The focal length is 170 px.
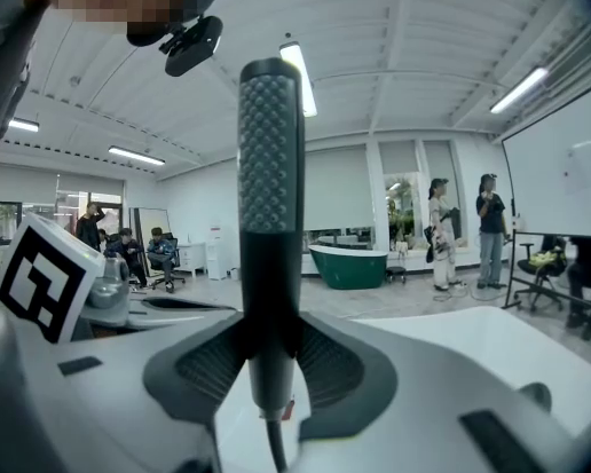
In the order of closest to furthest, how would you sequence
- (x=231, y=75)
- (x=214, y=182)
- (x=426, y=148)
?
1. (x=231, y=75)
2. (x=426, y=148)
3. (x=214, y=182)

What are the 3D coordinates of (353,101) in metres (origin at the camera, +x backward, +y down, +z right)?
(-2.163, -2.016, 0.931)

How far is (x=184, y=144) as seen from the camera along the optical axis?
8.959ft

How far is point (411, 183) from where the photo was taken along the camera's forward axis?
2.917 meters

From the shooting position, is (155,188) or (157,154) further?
(155,188)

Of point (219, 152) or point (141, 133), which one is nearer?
point (141, 133)

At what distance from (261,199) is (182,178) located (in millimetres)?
4832

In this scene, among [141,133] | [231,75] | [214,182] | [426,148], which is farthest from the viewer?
[214,182]

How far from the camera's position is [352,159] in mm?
3095

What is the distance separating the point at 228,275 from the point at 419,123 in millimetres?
4810

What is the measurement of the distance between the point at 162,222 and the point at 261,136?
5047mm

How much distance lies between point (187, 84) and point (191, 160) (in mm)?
2057

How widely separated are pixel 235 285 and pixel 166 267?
1.289 metres

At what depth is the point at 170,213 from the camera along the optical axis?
386.7 centimetres

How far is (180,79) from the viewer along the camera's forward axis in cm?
126.5

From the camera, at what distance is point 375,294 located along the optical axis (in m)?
2.299

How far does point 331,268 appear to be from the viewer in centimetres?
253.0

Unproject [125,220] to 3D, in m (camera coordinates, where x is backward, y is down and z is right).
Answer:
(-3.072, -0.340, -4.150)

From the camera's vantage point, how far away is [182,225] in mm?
3809

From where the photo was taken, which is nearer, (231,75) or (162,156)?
(231,75)

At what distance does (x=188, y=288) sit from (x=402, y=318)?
3171mm

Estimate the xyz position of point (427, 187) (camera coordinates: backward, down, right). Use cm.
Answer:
(-278.5, -86.7, 247.4)

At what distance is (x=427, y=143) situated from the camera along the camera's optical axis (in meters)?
2.740
